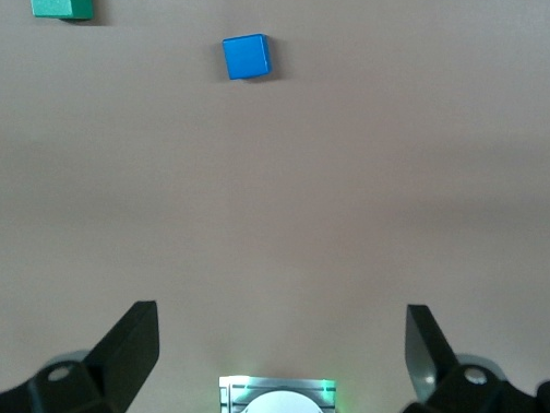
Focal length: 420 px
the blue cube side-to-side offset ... left by 7 centimeters
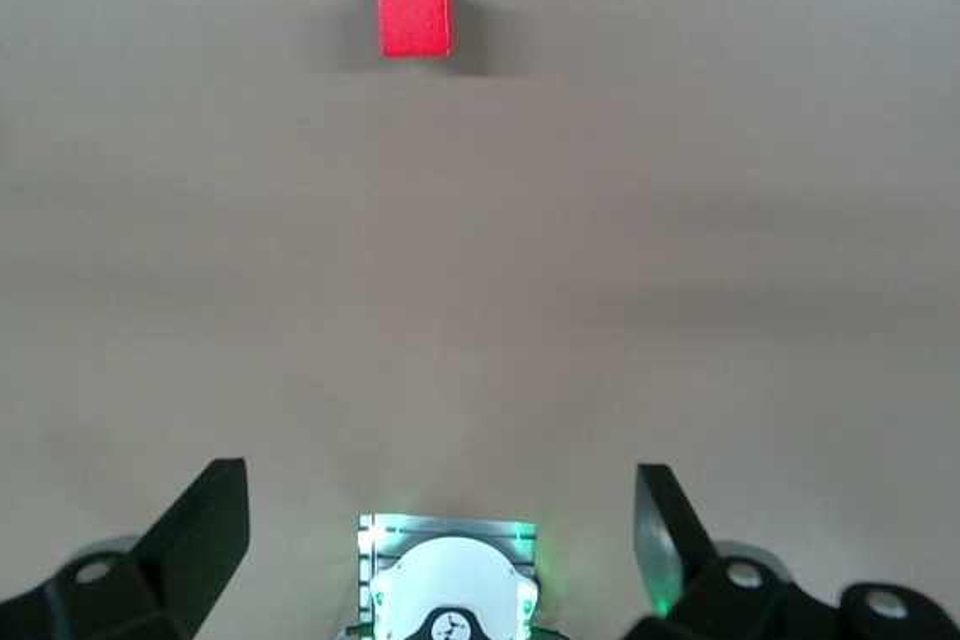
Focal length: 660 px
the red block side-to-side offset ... left by 4 centimeters
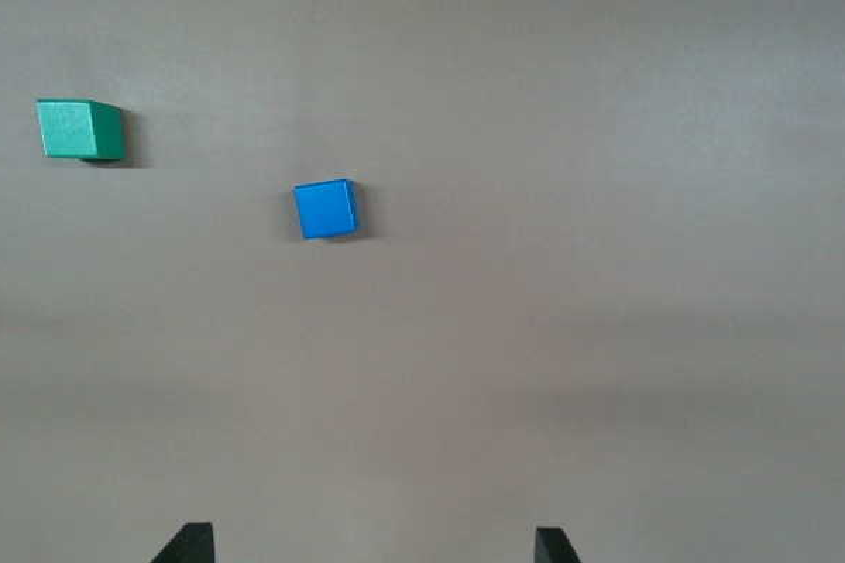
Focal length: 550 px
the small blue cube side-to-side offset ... left by 7 centimeters
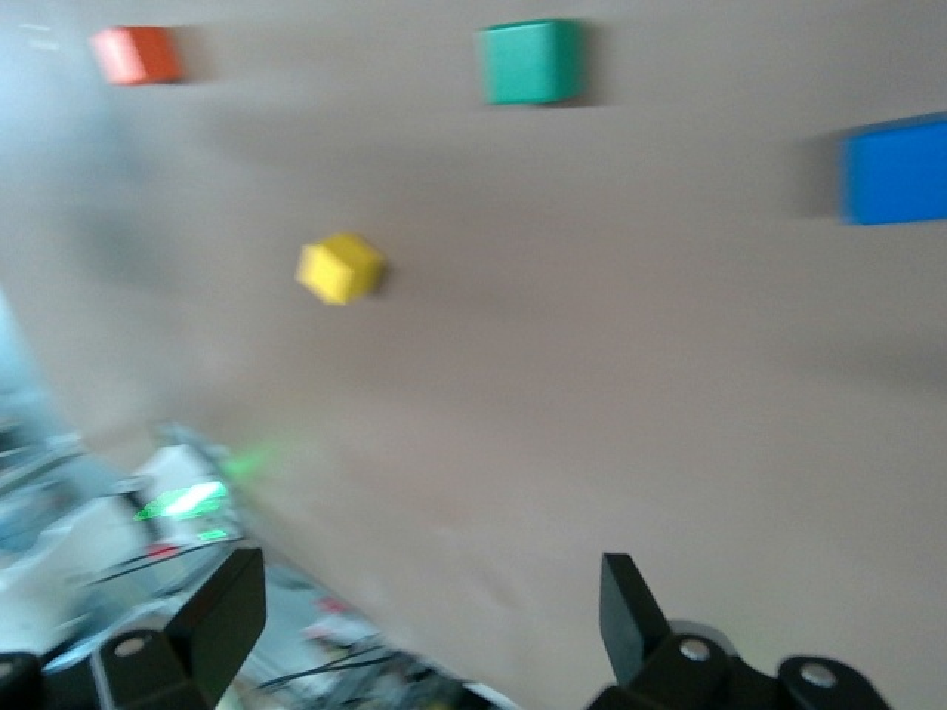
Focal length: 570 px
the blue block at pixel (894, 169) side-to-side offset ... right by 23 centimeters
